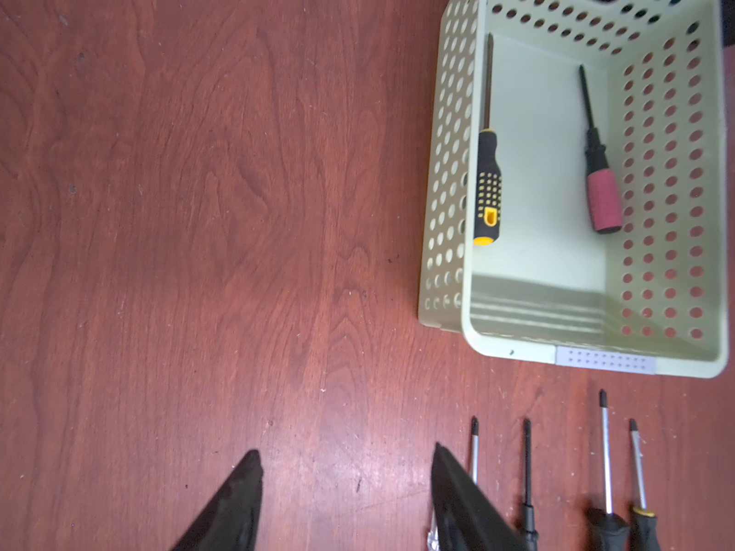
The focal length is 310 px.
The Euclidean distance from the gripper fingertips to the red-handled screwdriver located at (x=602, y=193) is 13.1 inches.
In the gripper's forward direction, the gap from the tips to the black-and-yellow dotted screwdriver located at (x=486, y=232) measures 7.0 inches.
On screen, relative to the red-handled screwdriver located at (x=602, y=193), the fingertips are lower.
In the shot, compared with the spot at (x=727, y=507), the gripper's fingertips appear higher.
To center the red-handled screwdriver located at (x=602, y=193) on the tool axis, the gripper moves 9.4 inches right and 0.9 inches up.
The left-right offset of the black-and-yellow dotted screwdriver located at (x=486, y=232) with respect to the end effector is 4.3 inches right.
